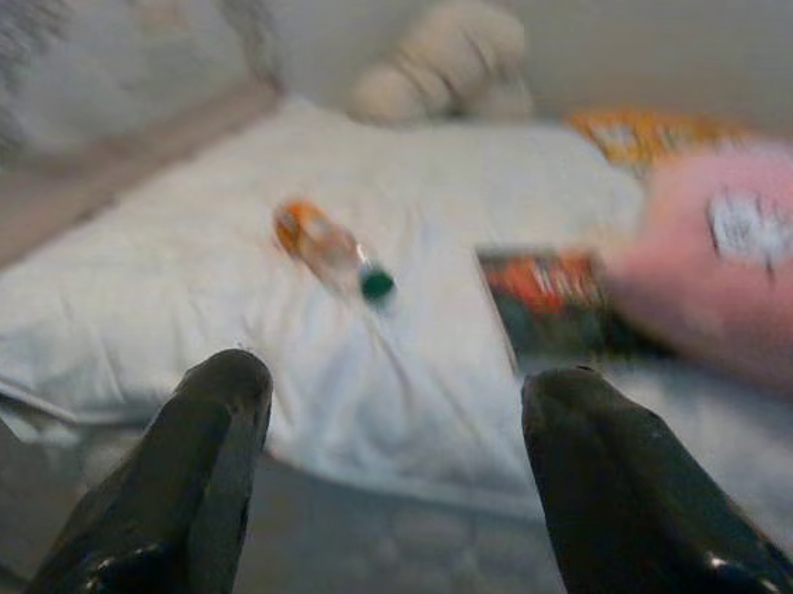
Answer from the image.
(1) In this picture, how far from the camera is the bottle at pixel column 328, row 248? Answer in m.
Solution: Looks like 0.590 m.
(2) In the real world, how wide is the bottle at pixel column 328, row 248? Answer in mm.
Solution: Somewhere near 59 mm.
